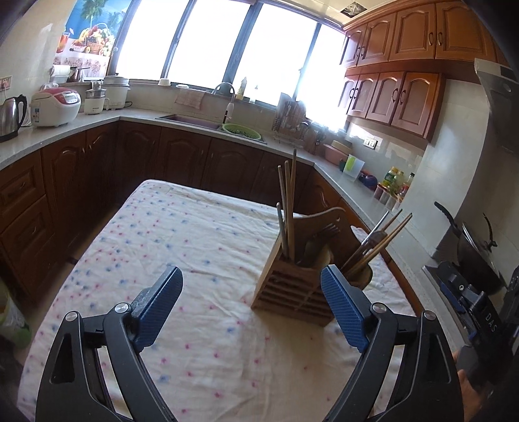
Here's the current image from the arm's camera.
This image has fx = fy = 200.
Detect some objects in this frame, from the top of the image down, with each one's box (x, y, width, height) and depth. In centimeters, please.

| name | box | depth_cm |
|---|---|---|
| white rice cooker | [102, 76, 28, 34] | 114.0 |
| pink towel | [175, 88, 31, 22] | 150.9 |
| green basket | [222, 124, 39, 17] | 141.7 |
| wooden chopstick | [284, 160, 11, 102] | 23.2 |
| condiment bottle | [381, 167, 18, 21] | 111.5 |
| condiment bottle | [390, 171, 14, 24] | 104.7 |
| wooden chopstick | [345, 213, 67, 66] | 25.6 |
| wooden utensil holder | [251, 235, 122, 92] | 26.8 |

